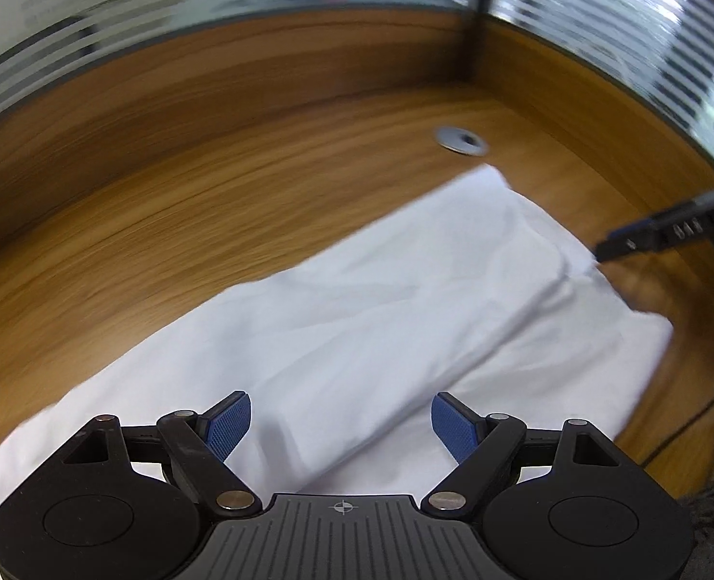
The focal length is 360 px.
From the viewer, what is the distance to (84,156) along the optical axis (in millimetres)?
267

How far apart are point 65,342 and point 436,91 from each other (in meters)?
0.564

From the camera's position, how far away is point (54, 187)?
0.862ft

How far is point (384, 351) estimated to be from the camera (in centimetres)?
23.1

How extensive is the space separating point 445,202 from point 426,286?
100 mm

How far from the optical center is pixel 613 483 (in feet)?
0.179

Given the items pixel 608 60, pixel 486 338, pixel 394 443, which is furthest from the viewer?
pixel 608 60

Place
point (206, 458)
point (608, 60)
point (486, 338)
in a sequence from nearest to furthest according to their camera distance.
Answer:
point (206, 458)
point (486, 338)
point (608, 60)

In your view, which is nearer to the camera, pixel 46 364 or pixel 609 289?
pixel 46 364

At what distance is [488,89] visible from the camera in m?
0.483

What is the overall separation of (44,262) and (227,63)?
274mm

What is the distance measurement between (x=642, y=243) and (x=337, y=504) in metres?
0.293

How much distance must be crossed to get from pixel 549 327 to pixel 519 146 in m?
0.276

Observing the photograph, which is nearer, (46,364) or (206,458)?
(206,458)

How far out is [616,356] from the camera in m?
0.236

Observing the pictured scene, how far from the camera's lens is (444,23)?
0.399 m

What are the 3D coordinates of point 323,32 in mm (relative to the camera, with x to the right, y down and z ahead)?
(-35, -289, 328)

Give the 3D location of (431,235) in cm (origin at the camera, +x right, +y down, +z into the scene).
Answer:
(6.2, -4.6, 29.5)

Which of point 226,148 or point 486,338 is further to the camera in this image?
point 226,148

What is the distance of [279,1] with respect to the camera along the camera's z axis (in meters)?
0.278

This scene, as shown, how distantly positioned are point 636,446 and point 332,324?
9.99 inches

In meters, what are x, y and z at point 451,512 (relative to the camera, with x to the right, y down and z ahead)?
(0.018, 0.040, 0.055)

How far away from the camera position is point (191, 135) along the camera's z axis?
1.089ft
